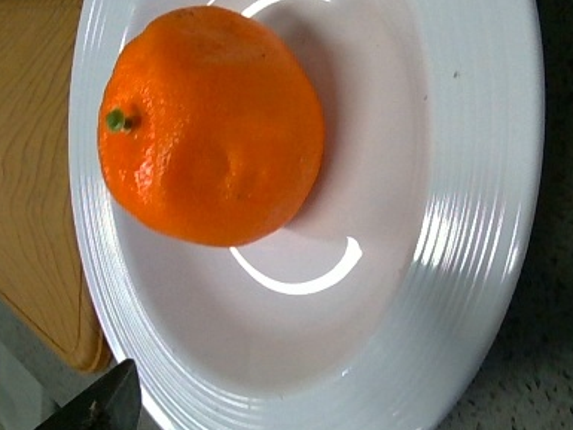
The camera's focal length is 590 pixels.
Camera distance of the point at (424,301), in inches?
around 5.4 inches

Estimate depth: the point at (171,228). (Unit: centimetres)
around 17.9 centimetres

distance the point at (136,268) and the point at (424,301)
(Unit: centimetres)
around 14.0 centimetres

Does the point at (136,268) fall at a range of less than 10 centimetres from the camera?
no

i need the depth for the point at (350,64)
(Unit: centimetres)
around 18.7 centimetres

